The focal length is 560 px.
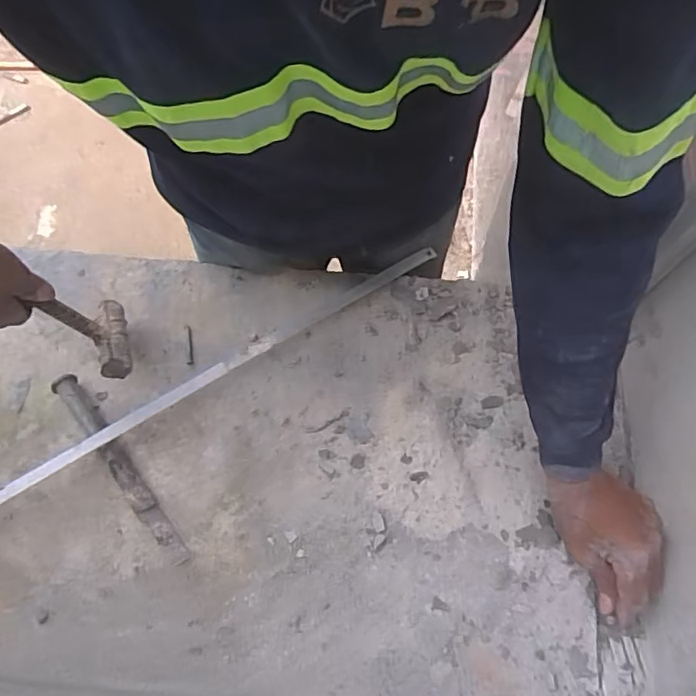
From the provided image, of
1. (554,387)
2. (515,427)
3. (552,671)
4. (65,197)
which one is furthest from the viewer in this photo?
(65,197)

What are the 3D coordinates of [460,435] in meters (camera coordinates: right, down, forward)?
(0.121, 0.094, 0.600)

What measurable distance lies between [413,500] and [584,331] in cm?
24.9

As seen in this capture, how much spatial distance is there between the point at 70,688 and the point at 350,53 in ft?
1.836

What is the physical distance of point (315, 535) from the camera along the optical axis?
0.570 meters

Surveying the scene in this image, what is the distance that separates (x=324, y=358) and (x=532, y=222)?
0.995ft

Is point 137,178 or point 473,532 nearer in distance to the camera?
point 473,532

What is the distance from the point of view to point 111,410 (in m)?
0.614

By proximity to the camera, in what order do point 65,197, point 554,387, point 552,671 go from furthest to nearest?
point 65,197 → point 552,671 → point 554,387

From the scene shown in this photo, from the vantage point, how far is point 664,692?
472 millimetres

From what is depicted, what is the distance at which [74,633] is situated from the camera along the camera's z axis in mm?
522

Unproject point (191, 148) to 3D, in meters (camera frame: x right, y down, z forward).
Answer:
(-0.099, -0.127, 0.351)

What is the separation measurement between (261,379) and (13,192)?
1449 millimetres

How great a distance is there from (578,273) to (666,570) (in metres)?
0.283

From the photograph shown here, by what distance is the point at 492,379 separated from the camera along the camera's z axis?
61.6cm

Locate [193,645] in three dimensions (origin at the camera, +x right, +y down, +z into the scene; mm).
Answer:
(-147, 283, 523)

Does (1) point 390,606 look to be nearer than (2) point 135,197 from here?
Yes

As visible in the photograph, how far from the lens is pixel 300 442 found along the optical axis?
1.986 ft

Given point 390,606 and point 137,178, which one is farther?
point 137,178

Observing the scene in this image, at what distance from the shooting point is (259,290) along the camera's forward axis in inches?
26.29

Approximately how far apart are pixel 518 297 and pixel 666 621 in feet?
1.010

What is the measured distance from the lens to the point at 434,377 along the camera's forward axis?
2.066 feet

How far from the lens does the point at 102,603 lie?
0.538 metres
